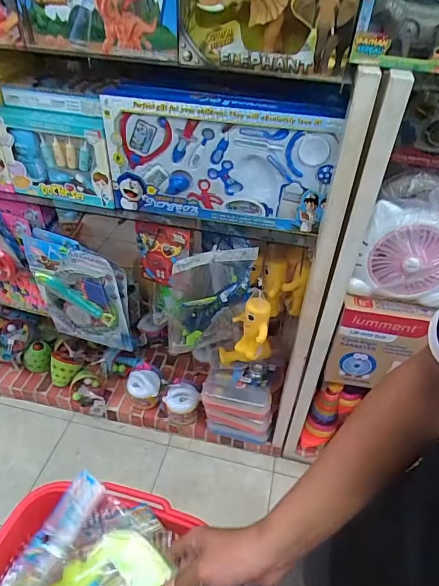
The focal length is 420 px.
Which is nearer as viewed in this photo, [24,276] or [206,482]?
[24,276]

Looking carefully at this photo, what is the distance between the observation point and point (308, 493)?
451mm

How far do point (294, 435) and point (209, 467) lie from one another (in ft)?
1.077

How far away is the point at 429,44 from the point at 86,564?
97.2cm

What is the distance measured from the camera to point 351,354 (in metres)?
1.098

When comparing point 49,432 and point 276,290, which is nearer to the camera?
point 276,290

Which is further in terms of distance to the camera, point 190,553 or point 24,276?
point 24,276

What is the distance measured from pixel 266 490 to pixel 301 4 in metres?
1.376

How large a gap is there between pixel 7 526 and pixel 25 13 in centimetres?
88.1

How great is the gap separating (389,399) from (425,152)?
3.271 ft

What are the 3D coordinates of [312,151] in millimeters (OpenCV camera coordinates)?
(190, -289, 858)

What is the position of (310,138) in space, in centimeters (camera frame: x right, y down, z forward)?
(18.2, -31.0, 84.3)

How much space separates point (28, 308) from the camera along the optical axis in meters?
1.439

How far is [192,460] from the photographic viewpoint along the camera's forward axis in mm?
1507

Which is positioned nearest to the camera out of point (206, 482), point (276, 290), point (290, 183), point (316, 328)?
point (290, 183)

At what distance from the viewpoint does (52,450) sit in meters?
1.469

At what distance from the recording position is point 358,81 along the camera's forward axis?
0.709m

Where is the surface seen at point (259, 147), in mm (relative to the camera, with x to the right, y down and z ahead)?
(84, -305, 880)

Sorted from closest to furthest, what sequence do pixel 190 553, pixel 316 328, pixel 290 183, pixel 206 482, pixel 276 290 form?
pixel 190 553 → pixel 290 183 → pixel 316 328 → pixel 276 290 → pixel 206 482

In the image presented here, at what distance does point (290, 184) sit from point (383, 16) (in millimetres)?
336

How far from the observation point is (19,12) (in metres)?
0.806

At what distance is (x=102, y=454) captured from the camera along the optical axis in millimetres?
1500

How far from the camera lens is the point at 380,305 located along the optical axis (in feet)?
3.403
